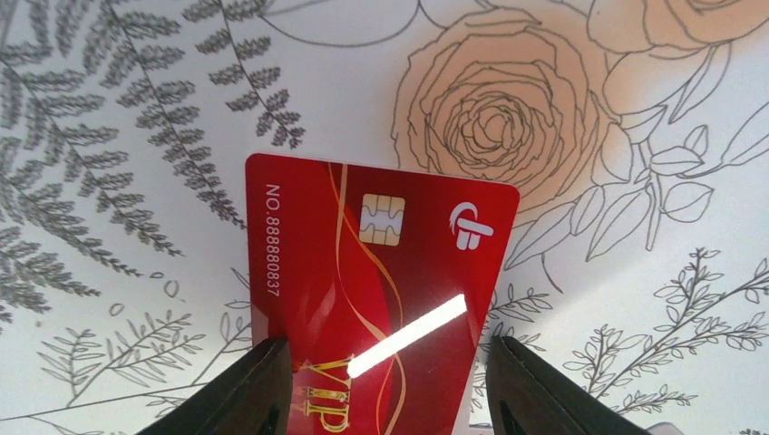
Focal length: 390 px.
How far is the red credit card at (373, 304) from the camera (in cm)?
9.0
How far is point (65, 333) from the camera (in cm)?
9.7
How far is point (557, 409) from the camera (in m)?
0.06
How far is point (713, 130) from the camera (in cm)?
7.0
